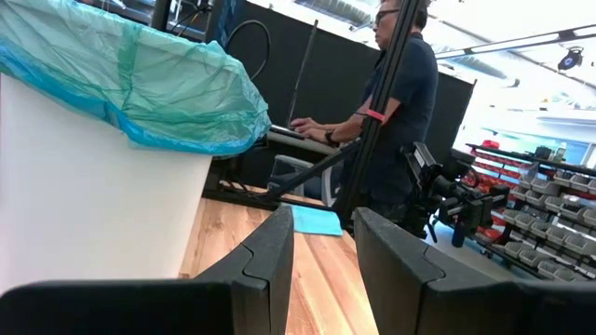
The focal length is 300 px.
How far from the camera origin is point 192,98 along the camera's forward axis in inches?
10.39

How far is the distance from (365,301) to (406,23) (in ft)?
2.055

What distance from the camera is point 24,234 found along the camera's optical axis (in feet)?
0.835

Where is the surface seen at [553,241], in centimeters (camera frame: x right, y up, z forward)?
(237.5, -66.5, 280.2)

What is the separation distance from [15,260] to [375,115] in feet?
2.297

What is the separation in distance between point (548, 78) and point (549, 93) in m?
0.213

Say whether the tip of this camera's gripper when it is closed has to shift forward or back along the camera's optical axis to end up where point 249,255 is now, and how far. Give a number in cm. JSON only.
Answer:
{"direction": "back", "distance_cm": 4.0}

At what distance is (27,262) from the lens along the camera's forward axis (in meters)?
0.263

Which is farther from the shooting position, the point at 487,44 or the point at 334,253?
the point at 487,44

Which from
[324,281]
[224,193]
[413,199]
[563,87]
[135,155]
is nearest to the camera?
[135,155]

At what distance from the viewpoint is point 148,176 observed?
269 millimetres

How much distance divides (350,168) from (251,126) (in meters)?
0.527

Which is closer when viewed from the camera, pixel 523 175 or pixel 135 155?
pixel 135 155

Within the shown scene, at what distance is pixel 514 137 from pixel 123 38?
505.2 cm

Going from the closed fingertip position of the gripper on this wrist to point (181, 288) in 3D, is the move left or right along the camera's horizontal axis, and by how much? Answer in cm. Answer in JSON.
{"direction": "left", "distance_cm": 2.4}

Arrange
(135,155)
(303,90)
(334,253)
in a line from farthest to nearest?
(303,90) > (334,253) > (135,155)

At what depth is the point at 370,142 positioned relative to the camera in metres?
0.784

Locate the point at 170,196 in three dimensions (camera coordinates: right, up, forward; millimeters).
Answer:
(-124, -25, 287)

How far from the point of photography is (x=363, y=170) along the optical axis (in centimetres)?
80.2

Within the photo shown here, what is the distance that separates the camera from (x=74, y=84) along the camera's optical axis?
219mm

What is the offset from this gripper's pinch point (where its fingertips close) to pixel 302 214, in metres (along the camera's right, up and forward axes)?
(-0.006, -0.087, 0.623)

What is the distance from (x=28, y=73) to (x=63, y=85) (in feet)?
0.066

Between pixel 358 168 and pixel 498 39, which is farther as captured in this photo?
pixel 498 39

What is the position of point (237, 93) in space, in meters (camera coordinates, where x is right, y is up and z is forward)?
(-0.060, 0.074, 0.290)

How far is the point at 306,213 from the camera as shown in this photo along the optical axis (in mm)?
747

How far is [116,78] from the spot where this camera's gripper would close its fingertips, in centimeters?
21.4

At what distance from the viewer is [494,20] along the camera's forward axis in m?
4.038
